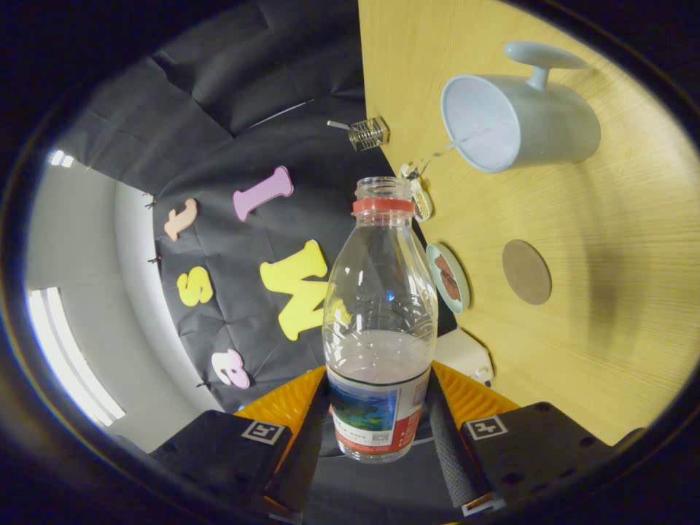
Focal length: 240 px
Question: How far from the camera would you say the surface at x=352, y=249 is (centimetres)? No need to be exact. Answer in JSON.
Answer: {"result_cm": 11}

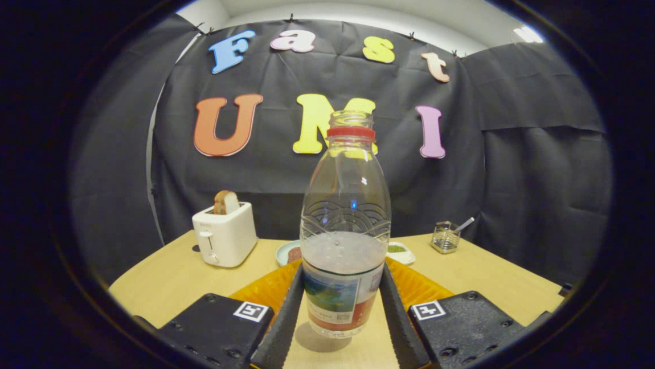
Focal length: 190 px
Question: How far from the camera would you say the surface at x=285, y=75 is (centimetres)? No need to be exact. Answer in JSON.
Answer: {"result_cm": 68}

